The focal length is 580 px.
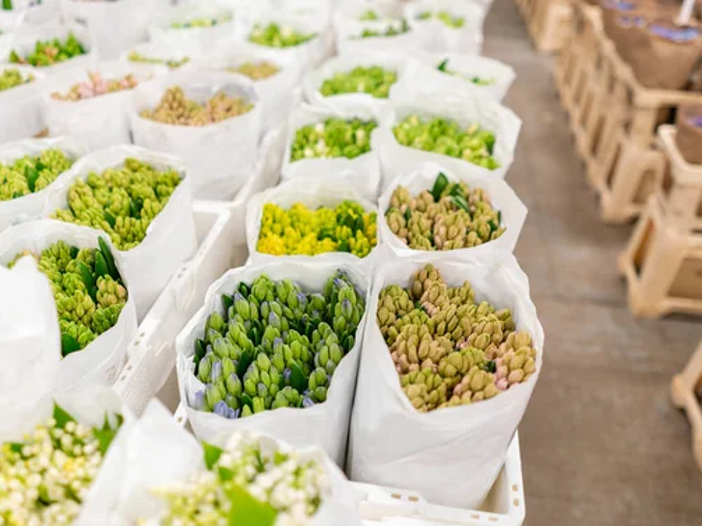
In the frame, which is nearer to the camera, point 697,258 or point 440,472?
point 440,472

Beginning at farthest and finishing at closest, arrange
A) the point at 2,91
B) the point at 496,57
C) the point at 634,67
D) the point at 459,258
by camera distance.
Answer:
the point at 496,57 → the point at 634,67 → the point at 2,91 → the point at 459,258

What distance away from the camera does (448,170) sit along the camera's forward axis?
5.33 feet

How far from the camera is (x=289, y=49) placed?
7.99 feet

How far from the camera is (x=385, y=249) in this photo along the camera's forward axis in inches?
53.0

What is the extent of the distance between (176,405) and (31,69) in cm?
136

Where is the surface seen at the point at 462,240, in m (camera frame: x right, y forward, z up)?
(0.26, 1.36, 0.05)

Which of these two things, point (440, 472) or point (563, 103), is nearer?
point (440, 472)

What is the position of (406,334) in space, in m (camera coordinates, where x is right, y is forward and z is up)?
(0.11, 1.09, -0.13)

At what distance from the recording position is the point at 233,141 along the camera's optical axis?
1798 millimetres

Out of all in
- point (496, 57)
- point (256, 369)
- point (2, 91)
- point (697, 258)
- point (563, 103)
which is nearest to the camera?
point (256, 369)

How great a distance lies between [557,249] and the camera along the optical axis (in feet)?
9.35

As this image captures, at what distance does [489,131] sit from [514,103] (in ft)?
8.35

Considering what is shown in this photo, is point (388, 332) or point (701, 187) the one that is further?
point (701, 187)

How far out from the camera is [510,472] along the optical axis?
1120mm

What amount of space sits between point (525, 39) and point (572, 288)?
3.74 m

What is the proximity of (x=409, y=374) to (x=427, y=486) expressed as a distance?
227 millimetres

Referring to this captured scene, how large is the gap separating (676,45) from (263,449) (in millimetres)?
2592

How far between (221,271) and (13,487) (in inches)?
39.8

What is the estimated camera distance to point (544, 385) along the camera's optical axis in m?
2.12

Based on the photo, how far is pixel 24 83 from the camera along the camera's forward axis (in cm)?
195

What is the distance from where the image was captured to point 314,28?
2.76 meters

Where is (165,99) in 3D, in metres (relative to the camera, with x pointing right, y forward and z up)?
(-0.62, 1.93, 0.54)
